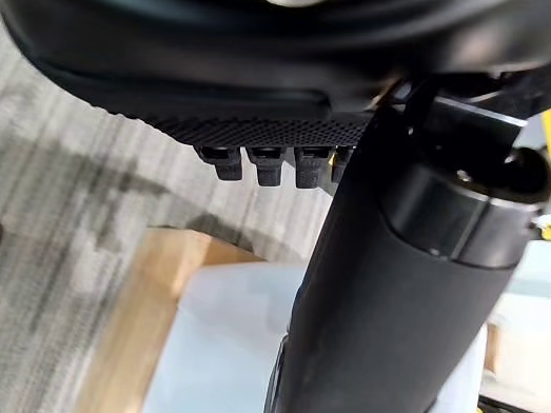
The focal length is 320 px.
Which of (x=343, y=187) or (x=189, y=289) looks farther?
(x=189, y=289)

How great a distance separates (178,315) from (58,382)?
24.6 centimetres

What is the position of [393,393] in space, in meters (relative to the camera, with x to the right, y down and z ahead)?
(0.024, 0.038, 0.064)

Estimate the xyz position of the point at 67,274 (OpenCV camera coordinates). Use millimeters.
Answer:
(-312, 103, 499)

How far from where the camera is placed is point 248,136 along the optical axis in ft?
0.306

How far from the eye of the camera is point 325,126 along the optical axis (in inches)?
3.35

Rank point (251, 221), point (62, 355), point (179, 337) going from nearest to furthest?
point (179, 337) < point (62, 355) < point (251, 221)

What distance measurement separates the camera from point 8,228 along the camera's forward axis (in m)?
0.460

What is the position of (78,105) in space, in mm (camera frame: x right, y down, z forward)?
(-299, -153, 504)

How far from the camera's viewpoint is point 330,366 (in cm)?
6.5

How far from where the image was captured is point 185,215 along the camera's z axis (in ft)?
1.990

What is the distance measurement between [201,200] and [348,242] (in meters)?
0.587

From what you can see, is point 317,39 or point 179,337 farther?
point 179,337

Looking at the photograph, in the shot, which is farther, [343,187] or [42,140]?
[42,140]

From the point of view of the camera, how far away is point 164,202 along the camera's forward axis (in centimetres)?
58.3

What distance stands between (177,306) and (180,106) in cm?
40.1

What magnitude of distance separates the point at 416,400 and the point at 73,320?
0.569m

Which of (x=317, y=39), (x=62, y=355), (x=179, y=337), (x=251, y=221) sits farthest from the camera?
(x=251, y=221)

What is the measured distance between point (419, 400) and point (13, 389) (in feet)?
1.967

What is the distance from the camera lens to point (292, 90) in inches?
2.26

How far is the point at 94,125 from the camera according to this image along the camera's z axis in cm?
51.7

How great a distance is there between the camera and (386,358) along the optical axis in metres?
0.061
